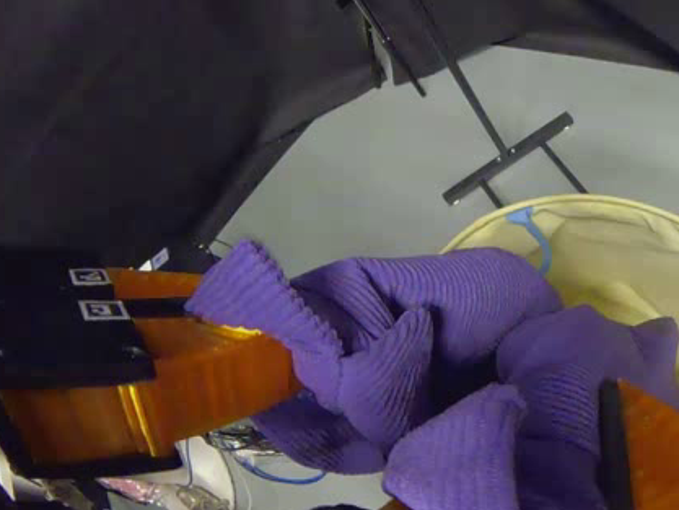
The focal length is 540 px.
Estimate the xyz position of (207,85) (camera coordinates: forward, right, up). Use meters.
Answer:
(1.219, -0.359, 0.433)

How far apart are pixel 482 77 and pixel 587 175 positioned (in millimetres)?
390

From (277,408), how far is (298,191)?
1184 mm

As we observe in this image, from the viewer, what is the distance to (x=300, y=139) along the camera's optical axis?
4.633ft

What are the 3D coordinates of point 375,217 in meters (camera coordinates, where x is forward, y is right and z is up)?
(1.154, 0.080, 0.093)

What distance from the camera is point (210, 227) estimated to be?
1598mm

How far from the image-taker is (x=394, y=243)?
1.10 metres

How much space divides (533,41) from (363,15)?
0.40 m

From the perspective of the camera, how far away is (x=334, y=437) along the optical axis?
187 millimetres

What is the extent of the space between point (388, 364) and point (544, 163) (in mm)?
887

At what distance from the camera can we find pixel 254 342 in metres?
0.19

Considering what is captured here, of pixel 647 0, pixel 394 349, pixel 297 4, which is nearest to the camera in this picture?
pixel 394 349

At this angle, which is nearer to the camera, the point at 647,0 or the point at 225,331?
the point at 225,331

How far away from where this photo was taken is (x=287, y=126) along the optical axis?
4.525 feet

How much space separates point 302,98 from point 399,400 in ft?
4.17

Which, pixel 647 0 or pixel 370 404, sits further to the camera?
pixel 647 0

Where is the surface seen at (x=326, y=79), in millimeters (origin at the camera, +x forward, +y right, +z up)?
(1294, -56, 499)

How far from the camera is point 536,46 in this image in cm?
100.1

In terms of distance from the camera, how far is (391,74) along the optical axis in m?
1.27

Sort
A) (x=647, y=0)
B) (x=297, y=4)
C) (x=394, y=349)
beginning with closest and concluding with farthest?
(x=394, y=349), (x=647, y=0), (x=297, y=4)

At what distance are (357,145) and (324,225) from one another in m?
0.23

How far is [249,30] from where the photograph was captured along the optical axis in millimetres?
1115
